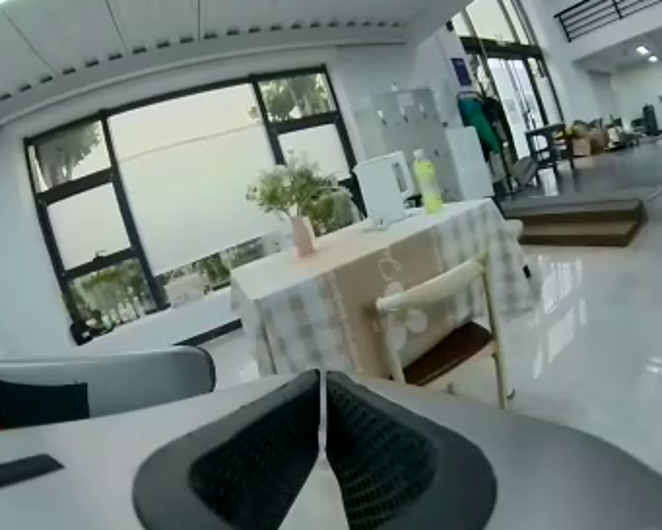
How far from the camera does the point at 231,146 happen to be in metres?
2.921

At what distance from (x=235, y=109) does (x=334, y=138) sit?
1.220 meters

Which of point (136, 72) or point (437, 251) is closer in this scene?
point (437, 251)

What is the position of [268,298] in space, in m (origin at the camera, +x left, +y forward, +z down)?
(0.129, 0.604, 0.070)

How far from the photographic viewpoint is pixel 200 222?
9.451 ft

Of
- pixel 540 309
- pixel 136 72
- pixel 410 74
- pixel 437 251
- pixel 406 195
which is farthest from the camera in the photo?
pixel 410 74

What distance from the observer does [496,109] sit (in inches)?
131.46

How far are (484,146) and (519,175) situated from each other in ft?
2.589

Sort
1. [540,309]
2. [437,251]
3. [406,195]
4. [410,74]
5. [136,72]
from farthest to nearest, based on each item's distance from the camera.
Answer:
[410,74] → [136,72] → [540,309] → [406,195] → [437,251]

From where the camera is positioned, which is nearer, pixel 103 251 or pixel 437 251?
pixel 437 251

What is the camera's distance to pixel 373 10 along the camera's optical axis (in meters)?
2.622

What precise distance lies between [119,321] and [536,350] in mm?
3460

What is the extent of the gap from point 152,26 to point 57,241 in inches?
90.49

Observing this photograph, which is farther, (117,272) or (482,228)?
(117,272)

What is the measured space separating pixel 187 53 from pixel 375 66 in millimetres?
2220

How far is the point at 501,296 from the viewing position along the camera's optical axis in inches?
35.73

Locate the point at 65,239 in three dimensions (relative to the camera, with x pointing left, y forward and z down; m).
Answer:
(2.717, 2.375, -0.193)

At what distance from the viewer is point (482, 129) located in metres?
3.262

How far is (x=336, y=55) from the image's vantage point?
2974mm

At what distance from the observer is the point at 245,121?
2.940m

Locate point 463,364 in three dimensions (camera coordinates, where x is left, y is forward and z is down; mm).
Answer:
(-369, 775, 283)

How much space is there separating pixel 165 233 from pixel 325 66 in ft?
8.976

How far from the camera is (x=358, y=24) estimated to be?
9.356 feet
